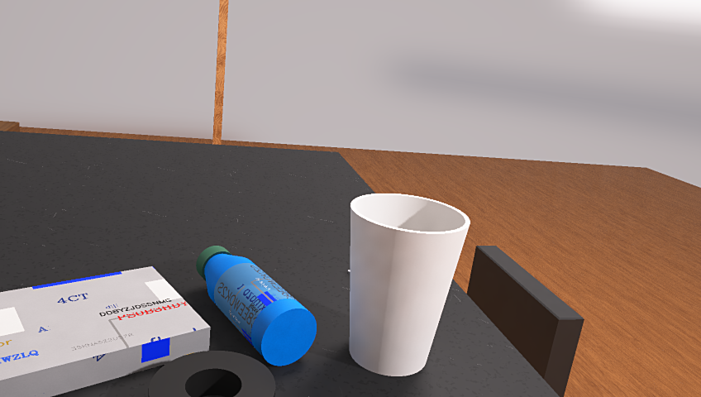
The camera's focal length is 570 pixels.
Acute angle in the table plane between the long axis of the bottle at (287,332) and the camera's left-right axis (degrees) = 54
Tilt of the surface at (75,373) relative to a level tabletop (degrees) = 90
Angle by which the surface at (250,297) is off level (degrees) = 41
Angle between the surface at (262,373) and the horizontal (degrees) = 0
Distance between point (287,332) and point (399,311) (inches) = 3
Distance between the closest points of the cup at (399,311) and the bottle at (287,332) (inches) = 1
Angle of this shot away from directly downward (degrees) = 73
